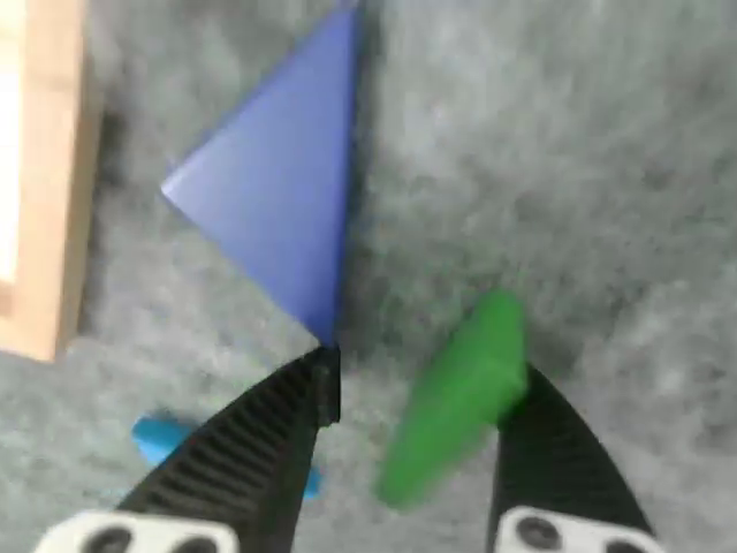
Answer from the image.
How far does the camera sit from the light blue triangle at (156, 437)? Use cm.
12.5 centimetres
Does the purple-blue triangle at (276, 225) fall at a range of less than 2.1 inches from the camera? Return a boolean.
false
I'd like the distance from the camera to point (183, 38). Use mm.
86 millimetres
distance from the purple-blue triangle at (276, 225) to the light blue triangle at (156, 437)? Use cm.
6.5 centimetres
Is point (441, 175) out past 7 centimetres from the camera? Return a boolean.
true
